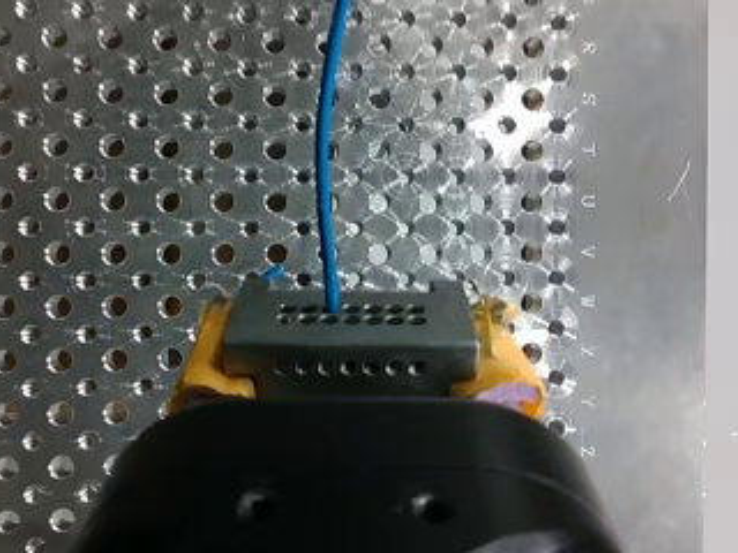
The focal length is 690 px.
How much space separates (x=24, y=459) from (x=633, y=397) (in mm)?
239

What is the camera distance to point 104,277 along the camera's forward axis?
0.26 metres

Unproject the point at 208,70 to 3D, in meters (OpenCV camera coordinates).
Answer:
(-0.061, -0.079, 0.263)

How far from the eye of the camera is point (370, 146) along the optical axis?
0.891ft

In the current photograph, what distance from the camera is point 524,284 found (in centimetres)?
28.0

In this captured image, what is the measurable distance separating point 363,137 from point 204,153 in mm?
62

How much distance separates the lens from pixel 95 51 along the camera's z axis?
25.8 centimetres

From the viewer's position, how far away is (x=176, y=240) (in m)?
0.26

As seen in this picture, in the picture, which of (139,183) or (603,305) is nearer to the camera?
(139,183)

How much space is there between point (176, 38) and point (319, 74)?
0.06 metres

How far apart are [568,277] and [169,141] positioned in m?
0.17

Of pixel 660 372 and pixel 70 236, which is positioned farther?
pixel 660 372

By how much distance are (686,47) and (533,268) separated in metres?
0.11

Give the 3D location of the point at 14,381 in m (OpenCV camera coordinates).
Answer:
(-0.132, 0.039, 0.255)

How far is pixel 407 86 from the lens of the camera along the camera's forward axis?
0.27 metres

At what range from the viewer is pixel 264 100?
10.46 inches

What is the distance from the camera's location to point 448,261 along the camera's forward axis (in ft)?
0.91

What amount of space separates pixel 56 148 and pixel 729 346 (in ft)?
0.93

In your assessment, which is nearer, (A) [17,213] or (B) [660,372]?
(A) [17,213]

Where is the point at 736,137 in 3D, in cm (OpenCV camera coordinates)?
(15.3, -5.8, 29.5)

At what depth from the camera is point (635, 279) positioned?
0.28m
